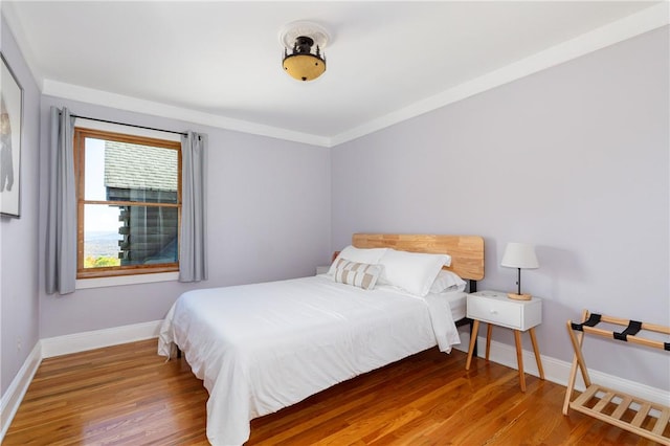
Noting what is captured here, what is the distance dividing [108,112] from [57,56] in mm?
762

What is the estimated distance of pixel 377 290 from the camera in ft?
9.37

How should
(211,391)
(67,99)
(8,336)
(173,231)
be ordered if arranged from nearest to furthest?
(211,391), (8,336), (67,99), (173,231)

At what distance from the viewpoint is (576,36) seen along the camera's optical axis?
2.29 meters

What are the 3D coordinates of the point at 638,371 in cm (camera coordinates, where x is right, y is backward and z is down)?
(196, -206, 96)

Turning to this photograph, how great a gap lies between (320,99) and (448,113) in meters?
1.31

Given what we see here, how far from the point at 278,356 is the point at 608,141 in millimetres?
2579

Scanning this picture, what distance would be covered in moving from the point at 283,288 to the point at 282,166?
6.51ft

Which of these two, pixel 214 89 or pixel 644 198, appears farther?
pixel 214 89

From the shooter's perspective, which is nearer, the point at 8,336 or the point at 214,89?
the point at 8,336

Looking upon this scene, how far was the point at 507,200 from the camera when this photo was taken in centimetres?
273

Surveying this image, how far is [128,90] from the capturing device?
3133mm

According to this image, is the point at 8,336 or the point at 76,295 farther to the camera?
the point at 76,295

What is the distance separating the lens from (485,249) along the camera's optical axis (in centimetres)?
288

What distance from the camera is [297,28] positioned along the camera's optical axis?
6.90 feet

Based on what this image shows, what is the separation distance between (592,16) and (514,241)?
163cm

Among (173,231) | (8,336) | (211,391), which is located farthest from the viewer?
(173,231)

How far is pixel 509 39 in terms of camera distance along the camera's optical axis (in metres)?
2.31

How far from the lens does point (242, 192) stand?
13.3ft

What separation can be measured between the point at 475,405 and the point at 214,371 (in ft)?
5.52

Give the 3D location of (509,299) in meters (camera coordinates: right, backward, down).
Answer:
(1.34, -2.44, 0.59)

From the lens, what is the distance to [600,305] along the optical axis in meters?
2.22

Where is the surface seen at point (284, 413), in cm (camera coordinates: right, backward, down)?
(-32, -204, 122)
